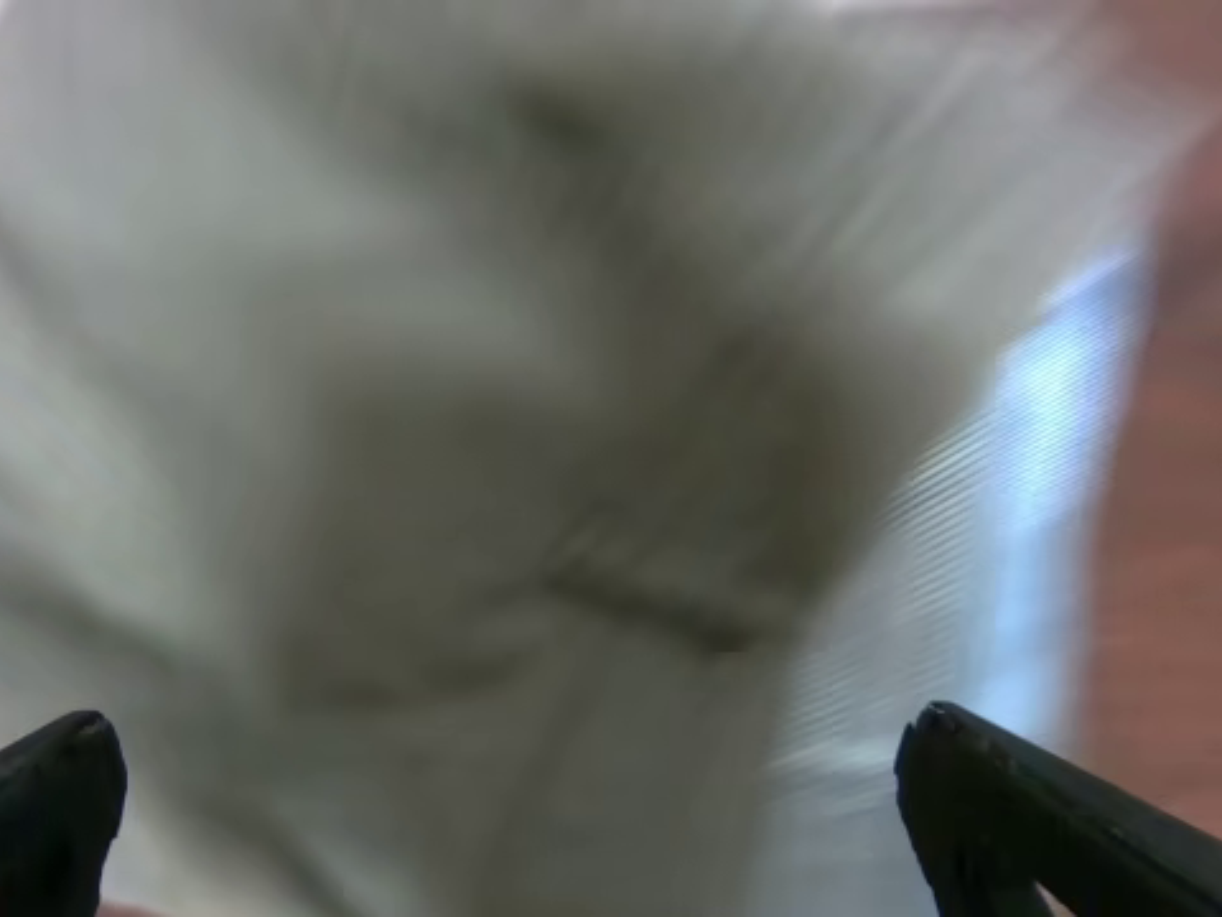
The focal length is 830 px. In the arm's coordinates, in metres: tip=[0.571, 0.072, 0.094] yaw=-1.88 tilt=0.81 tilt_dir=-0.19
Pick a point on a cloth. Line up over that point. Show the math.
Cloth: pixel (413, 342)
Where the gripper would land: (564, 755)
Error right in the image ≈ -0.031 m
Error up in the image ≈ 0.090 m
Image right, in the arm's axes = (cos(yaw), sin(yaw)) = (cos(-1.88), sin(-1.88)) = (-0.304, -0.953)
Image up, in the arm's axes = (-sin(yaw), cos(yaw)) = (0.953, -0.304)
Move = error right * image right + error up * image up = -0.031 * (-0.304, -0.953) + 0.090 * (0.953, -0.304) = (0.095, 0.002) m
Target = tip + move = (0.571, 0.072) + (0.095, 0.002) = (0.666, 0.074) m
Length of the move = sqrt(0.095^2 + 0.002^2) = 0.095 m
Already lined up (within 0.02 m)? 0.095 >= 0.02, so no
